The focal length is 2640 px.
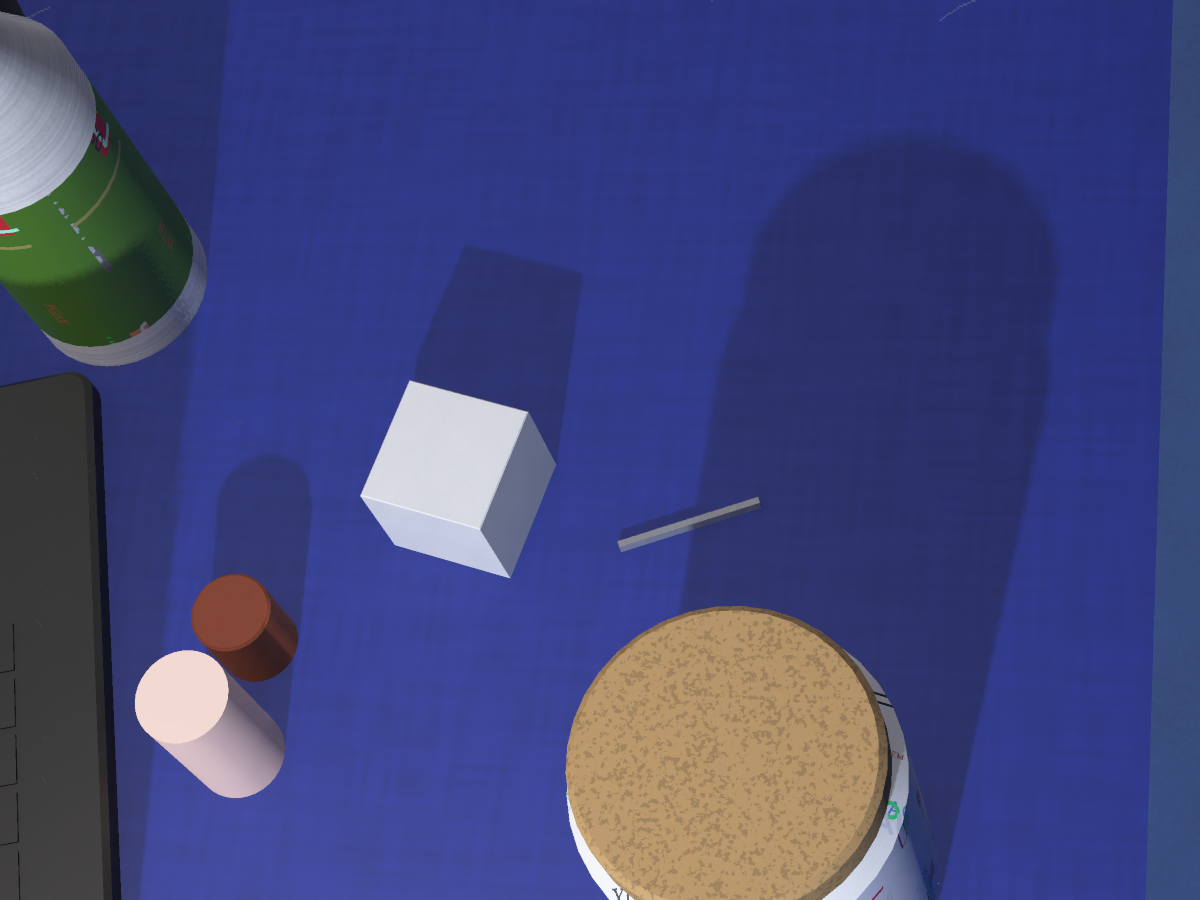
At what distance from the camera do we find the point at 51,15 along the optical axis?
3.153 feet

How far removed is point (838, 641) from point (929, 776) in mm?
51

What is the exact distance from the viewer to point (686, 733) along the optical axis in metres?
0.673

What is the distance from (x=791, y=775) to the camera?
2.175 ft

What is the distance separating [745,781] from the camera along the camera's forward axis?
665mm

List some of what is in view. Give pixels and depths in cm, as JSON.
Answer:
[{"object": "block", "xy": [459, 478], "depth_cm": 80.4}, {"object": "cylinder", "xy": [244, 627], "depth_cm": 81.0}]

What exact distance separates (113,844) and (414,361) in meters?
0.184

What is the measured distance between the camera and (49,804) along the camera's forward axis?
2.685 ft

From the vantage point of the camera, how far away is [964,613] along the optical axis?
79.7 cm

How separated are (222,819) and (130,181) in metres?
0.202

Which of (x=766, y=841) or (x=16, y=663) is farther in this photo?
(x=16, y=663)

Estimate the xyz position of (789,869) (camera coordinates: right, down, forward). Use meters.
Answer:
(0.047, 0.104, 0.653)

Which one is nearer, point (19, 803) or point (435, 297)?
point (19, 803)

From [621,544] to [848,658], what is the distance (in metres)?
0.163

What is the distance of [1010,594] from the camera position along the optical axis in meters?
0.797

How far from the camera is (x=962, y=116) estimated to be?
868 millimetres

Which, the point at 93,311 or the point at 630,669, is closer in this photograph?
the point at 630,669

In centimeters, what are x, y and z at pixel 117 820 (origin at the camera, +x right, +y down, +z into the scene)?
(-15.0, 11.5, 82.2)
